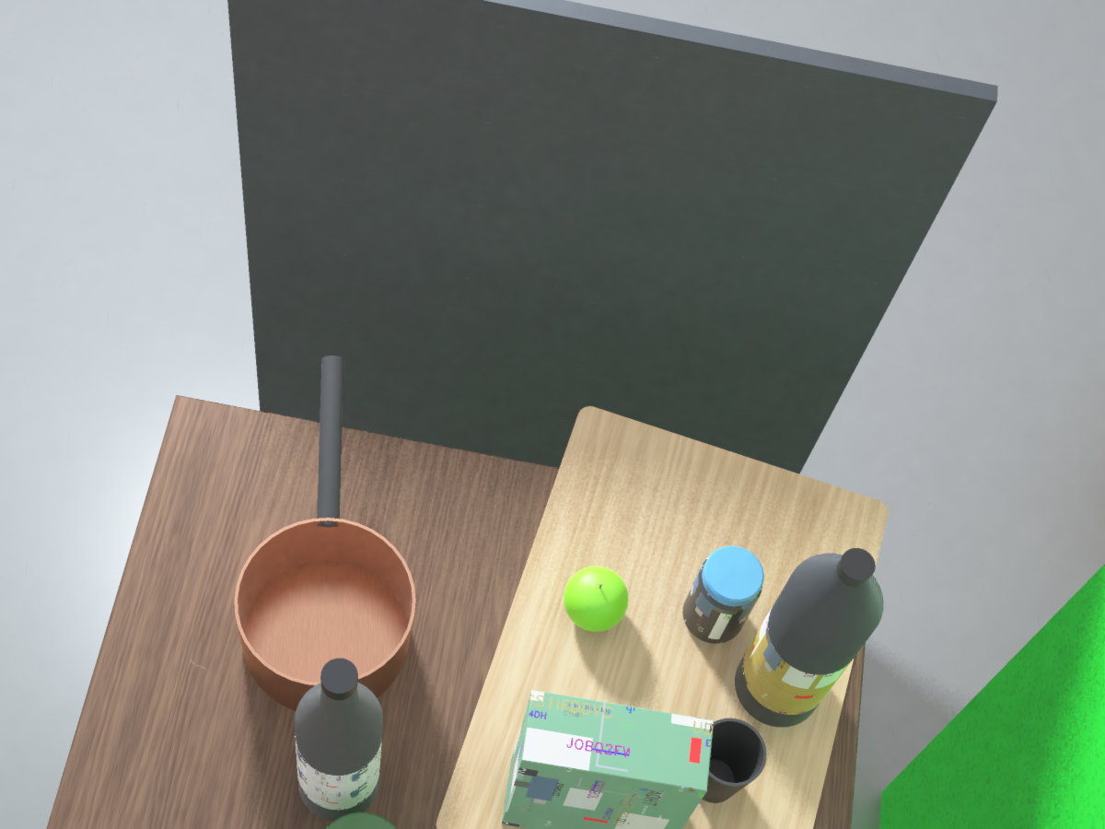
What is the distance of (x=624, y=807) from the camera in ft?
5.175

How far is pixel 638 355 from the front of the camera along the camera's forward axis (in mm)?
2262

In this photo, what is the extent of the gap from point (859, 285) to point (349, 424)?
0.841m

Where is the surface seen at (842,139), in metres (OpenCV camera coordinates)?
(0.299, -0.284, 1.825)

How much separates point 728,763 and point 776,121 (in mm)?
651

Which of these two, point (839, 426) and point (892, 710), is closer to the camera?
point (892, 710)

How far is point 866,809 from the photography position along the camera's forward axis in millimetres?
2638

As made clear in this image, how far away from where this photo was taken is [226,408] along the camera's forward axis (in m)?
1.858

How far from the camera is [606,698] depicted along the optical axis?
68.95 inches

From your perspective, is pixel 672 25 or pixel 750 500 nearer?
pixel 672 25

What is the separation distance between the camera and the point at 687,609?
5.816 feet

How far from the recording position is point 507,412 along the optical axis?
2450 mm

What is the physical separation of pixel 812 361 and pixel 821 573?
70.7 cm

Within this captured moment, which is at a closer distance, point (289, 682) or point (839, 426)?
point (289, 682)

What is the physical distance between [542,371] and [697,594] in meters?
0.671

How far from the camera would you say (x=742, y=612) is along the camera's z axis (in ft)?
5.636

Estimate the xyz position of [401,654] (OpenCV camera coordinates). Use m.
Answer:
(-0.144, 0.229, 1.690)
